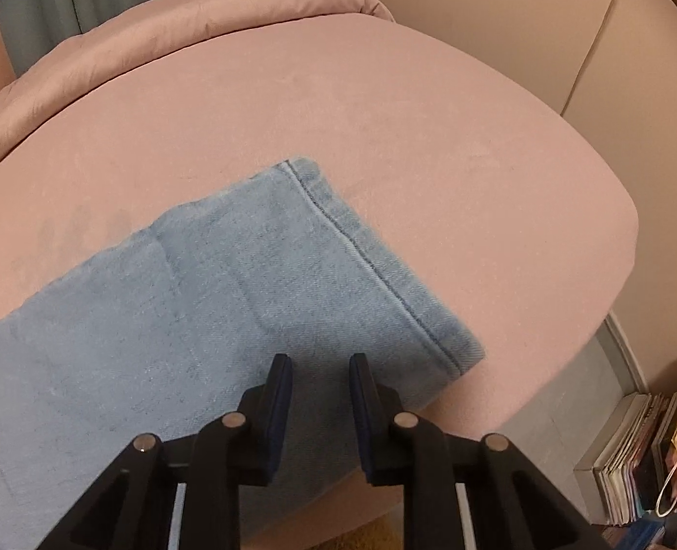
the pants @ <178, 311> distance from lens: 0.127 metres.
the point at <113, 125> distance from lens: 0.239 metres.
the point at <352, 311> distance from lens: 0.134 metres.
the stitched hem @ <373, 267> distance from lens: 0.148 metres.
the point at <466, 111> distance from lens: 0.247 metres.
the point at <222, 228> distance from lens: 0.151 metres.
